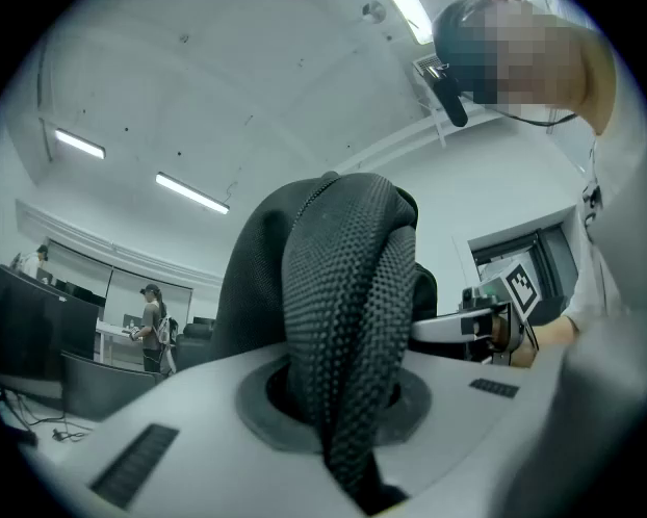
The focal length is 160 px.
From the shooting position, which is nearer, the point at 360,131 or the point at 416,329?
the point at 416,329

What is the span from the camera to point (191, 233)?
2.450 metres

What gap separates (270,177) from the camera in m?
2.135

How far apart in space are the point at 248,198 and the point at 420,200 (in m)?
2.532

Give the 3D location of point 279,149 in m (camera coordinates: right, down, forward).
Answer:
(-0.570, -1.423, 1.751)

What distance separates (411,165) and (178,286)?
4.178 meters

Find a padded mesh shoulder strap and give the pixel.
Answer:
(347, 308)

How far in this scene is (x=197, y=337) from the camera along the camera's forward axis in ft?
4.748

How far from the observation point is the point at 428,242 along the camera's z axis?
119.3cm

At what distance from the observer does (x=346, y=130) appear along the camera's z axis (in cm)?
157.2

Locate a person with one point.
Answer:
(155, 326)

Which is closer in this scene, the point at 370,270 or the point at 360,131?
the point at 370,270

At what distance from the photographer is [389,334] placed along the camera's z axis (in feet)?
0.200

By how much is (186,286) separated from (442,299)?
3.830 m

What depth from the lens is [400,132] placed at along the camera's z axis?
1.098m

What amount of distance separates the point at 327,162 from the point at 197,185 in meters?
2.104

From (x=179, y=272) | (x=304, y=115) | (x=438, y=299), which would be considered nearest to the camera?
(x=438, y=299)

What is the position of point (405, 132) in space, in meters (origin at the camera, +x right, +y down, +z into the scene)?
(0.729, -1.131, 1.084)

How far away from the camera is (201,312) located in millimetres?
2481
